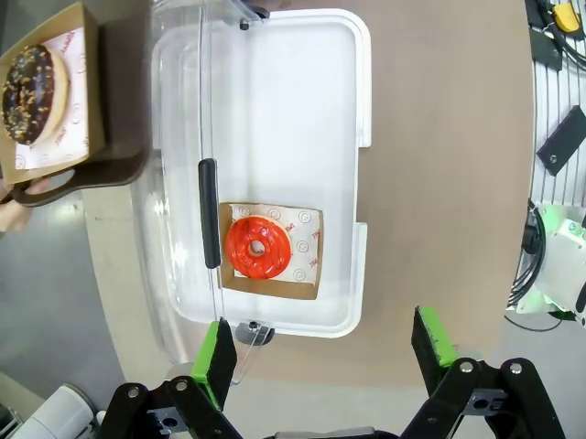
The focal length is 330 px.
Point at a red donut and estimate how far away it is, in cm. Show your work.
Pixel: (267, 264)
Edges: (257, 216), (257, 279)
Size in the image = 279 - 216 = 63 px
Real size ≈ 8.9 cm
Depth = focal length × real size / size in the image = 330 × 8.9 / 63 = 46.6 cm
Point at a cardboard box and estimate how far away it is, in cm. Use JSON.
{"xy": [279, 288], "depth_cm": 47.4}
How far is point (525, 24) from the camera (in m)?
0.33
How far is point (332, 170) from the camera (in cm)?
43.2
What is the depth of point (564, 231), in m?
0.49
